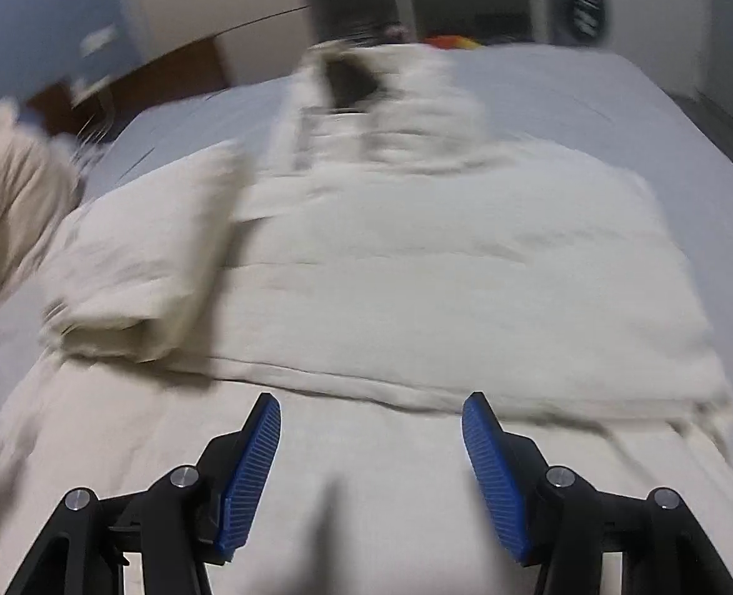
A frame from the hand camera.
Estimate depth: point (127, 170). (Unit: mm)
Around 763 mm.
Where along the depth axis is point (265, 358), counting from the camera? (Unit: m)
Depth: 0.242 m.
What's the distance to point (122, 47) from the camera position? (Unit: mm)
Point (122, 47) sits about 1316 mm away.
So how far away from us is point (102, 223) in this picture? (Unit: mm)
The camera is 257 mm from point (102, 223).
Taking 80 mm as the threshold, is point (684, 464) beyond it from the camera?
Yep.
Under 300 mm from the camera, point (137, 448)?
Yep.
